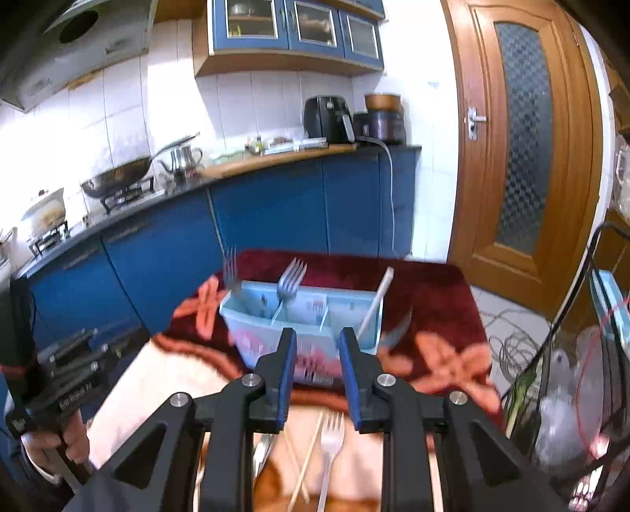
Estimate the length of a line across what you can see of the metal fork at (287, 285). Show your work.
True size ≈ 7.0 cm
Endpoints: (278, 308), (299, 259)
Size in pixels = sqrt((299 - 278)^2 + (308 - 259)^2) = 53 px
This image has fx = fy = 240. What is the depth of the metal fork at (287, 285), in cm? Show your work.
Depth = focal length * true size / size in pixels = 240 * 7.0 / 53 = 31.7 cm
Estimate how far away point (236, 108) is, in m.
1.005
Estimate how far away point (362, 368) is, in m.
0.088
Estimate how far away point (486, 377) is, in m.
0.261
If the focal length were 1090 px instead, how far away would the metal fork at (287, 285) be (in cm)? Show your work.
Depth = focal length * true size / size in pixels = 1090 * 7.0 / 53 = 144.0 cm
